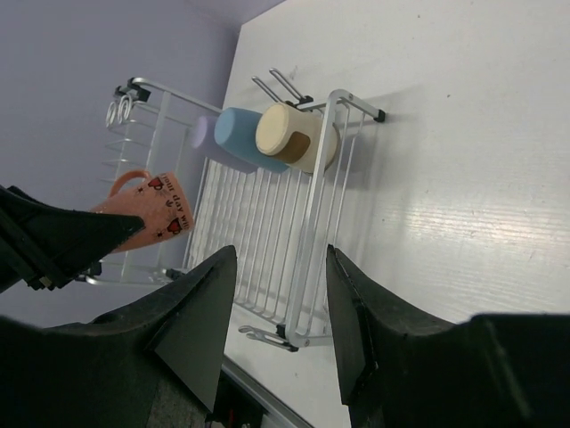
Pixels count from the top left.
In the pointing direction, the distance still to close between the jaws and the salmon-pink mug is 146 millimeters.
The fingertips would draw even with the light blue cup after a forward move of 295 millimeters.
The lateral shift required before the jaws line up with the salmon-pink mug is 129 millimeters left.
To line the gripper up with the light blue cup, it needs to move 69 millimeters left.
